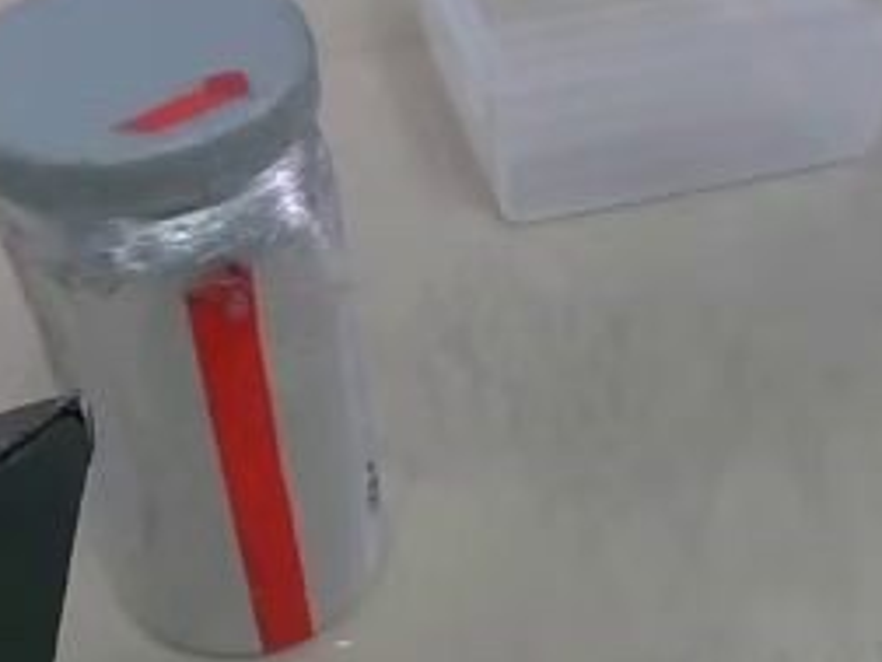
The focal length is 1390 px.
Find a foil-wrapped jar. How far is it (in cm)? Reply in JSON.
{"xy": [131, 113], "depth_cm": 17.5}
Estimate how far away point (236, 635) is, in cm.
23.3
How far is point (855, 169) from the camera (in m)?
0.322
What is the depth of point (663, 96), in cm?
30.3
